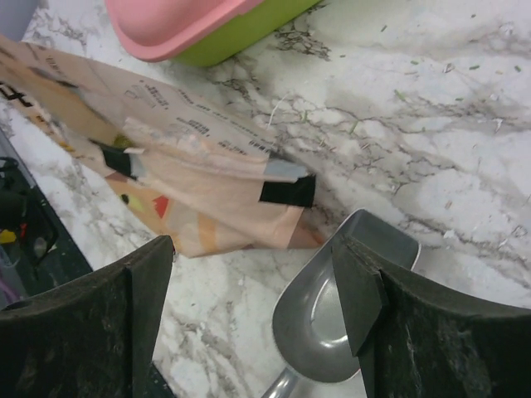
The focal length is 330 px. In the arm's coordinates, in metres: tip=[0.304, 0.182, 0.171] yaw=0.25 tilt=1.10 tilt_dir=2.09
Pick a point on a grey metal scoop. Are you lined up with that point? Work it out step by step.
Grey metal scoop: at (309, 323)
Going straight down, the gripper lands at: (328, 244)
Gap right in the picture ~ -0.031 m
Gap up in the picture ~ -0.070 m
Picture right, in the arm's axes = (cos(yaw), sin(yaw)) = (cos(0.25), sin(0.25)) = (0.969, 0.247)
Picture up, in the arm's axes = (-sin(yaw), cos(yaw)) = (-0.247, 0.969)
Move = gap right * picture right + gap up * picture up = -0.031 * (0.969, 0.247) + (-0.070) * (-0.247, 0.969) = (-0.013, -0.075) m
Target = tip + move = (0.304, 0.182) + (-0.013, -0.075) = (0.291, 0.107) m
Distance to move = sqrt((-0.013)**2 + (-0.075)**2) = 0.076 m
Lined up (within 0.02 m)? 0.076 >= 0.02, so no
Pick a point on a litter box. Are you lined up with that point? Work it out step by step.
Litter box: at (196, 32)
Going straight down, the gripper lands at: (328, 244)
Gap right in the picture ~ -0.092 m
Gap up in the picture ~ 0.179 m
Picture right, in the arm's axes = (cos(yaw), sin(yaw)) = (cos(0.25), sin(0.25)) = (0.969, 0.247)
Picture up, in the arm's axes = (-sin(yaw), cos(yaw)) = (-0.247, 0.969)
Move = gap right * picture right + gap up * picture up = -0.092 * (0.969, 0.247) + 0.179 * (-0.247, 0.969) = (-0.133, 0.151) m
Target = tip + move = (0.304, 0.182) + (-0.133, 0.151) = (0.171, 0.333) m
Distance to move = sqrt((-0.133)**2 + 0.151**2) = 0.201 m
Lined up (within 0.02 m)? 0.201 >= 0.02, so no
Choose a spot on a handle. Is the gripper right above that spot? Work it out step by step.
Handle: at (283, 385)
Going straight down, the gripper lands at: (328, 244)
Gap right in the picture ~ -0.044 m
Gap up in the picture ~ -0.114 m
Picture right, in the arm's axes = (cos(yaw), sin(yaw)) = (cos(0.25), sin(0.25)) = (0.969, 0.247)
Picture up, in the arm's axes = (-sin(yaw), cos(yaw)) = (-0.247, 0.969)
Move = gap right * picture right + gap up * picture up = -0.044 * (0.969, 0.247) + (-0.114) * (-0.247, 0.969) = (-0.014, -0.121) m
Target = tip + move = (0.304, 0.182) + (-0.014, -0.121) = (0.290, 0.061) m
Distance to move = sqrt((-0.014)**2 + (-0.121)**2) = 0.122 m
Lined up (within 0.02 m)? 0.122 >= 0.02, so no
